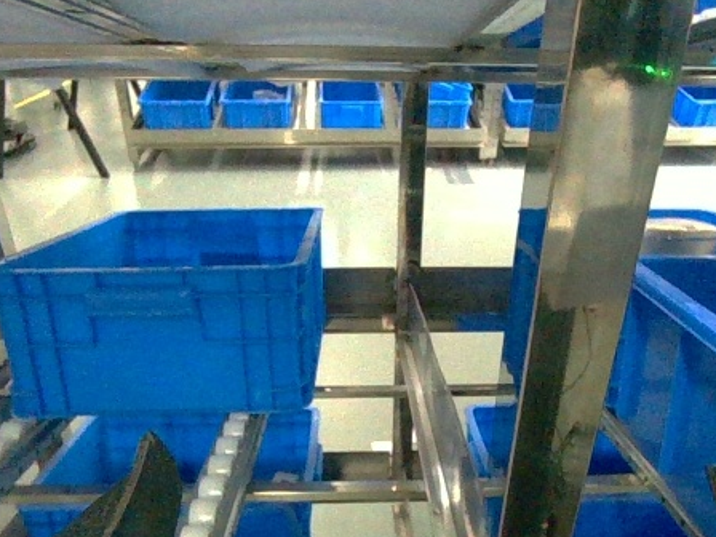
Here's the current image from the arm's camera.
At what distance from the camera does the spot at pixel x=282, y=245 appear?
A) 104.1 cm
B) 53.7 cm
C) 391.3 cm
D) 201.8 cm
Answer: A) 104.1 cm
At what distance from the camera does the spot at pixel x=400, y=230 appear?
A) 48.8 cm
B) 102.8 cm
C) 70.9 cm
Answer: B) 102.8 cm
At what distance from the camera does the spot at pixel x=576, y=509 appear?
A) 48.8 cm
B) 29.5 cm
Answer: B) 29.5 cm
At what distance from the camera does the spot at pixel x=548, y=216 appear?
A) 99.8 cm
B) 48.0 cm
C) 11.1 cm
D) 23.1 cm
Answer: D) 23.1 cm
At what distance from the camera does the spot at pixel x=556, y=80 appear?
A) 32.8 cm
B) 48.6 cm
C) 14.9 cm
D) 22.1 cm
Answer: D) 22.1 cm
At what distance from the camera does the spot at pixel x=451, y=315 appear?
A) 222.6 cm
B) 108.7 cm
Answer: B) 108.7 cm
